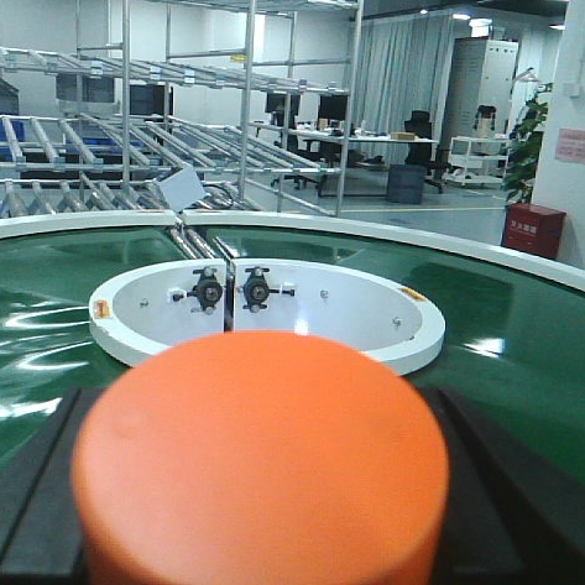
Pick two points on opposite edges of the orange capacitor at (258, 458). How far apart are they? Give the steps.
True span ≈ 5.1 cm
Endpoints: (73, 458), (447, 458)
Apparent span = 447 − 73 = 374 px
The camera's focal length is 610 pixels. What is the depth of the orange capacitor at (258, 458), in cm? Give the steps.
Distance from the camera = focal length × true span / apparent span = 610 × 5.1 / 374 = 8.3 cm
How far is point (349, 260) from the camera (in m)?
1.562
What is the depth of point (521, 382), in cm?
94.9
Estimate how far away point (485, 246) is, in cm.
165.9
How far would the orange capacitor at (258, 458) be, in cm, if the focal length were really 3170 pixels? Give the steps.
Distance from the camera = focal length × true span / apparent span = 3170 × 5.1 / 374 = 43.2 cm
